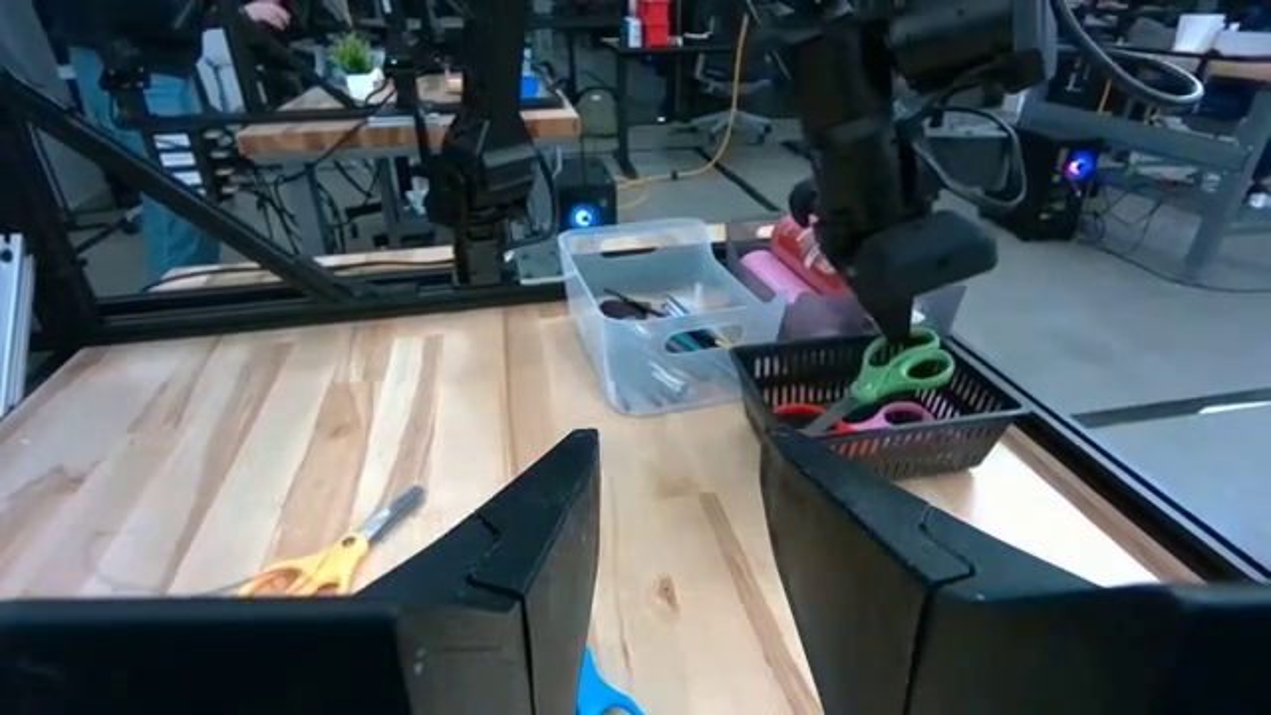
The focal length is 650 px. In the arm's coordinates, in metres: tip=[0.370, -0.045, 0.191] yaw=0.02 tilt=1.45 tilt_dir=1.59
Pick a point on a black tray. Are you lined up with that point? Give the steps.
Black tray: at (805, 370)
Going straight down, the gripper lands: below the picture
Offset right in the picture ≈ 0.104 m
Offset up in the picture ≈ 0.322 m
Picture right, in the arm's axes = (cos(yaw), sin(yaw)) = (cos(0.02), sin(0.02)) = (1.000, 0.020)
Picture up, in the arm's axes = (-sin(yaw), cos(yaw)) = (-0.020, 1.000)
Move = offset right · picture right + offset up · picture up = 0.104 · (1.000, 0.020) + 0.322 · (-0.020, 1.000) = (0.098, 0.324) m
Goal = tip + move = (0.370, -0.045) + (0.098, 0.324) = (0.468, 0.279) m
Length of the move = √(0.098² + 0.324²) = 0.338 m
Lined up (within 0.02 m)? 0.338 ≥ 0.02, so no
